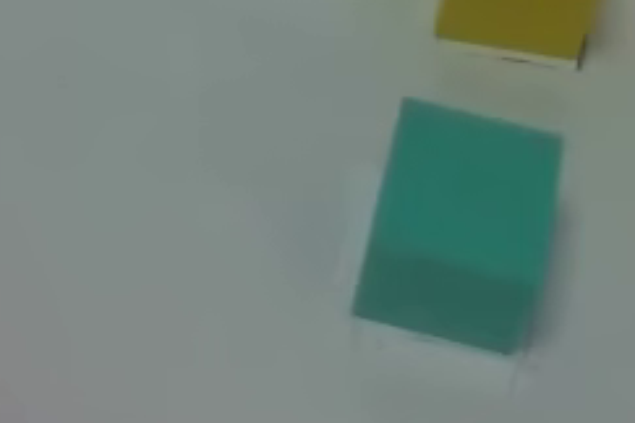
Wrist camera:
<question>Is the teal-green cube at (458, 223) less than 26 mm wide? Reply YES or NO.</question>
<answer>NO</answer>
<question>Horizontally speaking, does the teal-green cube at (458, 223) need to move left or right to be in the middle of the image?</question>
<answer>left</answer>
